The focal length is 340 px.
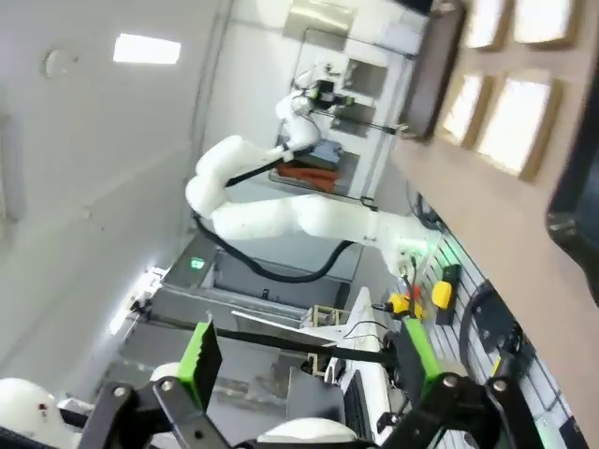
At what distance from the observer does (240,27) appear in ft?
13.236

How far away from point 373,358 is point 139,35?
2961 millimetres

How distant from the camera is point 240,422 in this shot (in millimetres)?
2798

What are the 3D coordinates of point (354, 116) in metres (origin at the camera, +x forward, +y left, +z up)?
(4.349, -0.728, 1.555)

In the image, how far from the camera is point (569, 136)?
0.290 m

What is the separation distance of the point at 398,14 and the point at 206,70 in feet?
8.922

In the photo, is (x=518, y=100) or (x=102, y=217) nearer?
(x=518, y=100)

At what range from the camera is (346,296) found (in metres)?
4.782

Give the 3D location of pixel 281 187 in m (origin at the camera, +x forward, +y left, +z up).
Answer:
(4.699, 0.261, 0.622)

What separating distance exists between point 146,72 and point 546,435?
3.381 metres

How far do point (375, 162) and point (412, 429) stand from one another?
466.0cm

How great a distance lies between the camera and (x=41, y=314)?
1893 mm

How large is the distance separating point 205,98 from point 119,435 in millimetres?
4676

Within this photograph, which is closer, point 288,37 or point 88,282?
point 88,282

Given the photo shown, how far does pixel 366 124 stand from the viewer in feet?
14.354

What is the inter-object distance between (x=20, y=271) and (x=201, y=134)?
328.4 centimetres

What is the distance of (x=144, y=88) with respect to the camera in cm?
270.9

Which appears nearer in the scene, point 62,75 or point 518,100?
point 518,100

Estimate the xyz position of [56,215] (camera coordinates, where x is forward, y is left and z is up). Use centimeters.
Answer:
(194.5, 169.8, 11.6)

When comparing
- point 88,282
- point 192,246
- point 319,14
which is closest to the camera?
point 88,282

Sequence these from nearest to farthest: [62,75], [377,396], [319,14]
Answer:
[377,396] < [62,75] < [319,14]

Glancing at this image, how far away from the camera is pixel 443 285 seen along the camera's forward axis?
0.756m

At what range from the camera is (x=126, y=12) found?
2.003 meters
